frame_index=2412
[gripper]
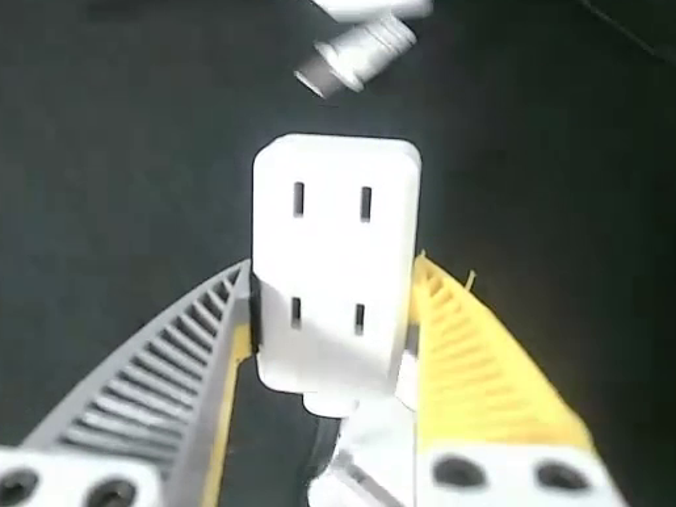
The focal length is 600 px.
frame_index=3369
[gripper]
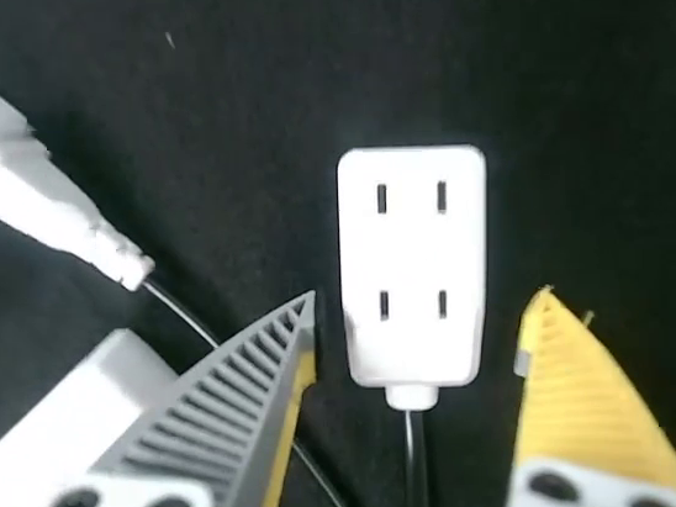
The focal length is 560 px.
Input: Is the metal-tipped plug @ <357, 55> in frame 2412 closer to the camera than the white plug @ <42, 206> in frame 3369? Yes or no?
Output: no
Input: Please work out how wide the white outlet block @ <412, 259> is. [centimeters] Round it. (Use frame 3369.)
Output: 3 centimeters
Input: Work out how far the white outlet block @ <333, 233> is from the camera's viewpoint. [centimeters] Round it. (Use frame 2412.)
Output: 12 centimeters
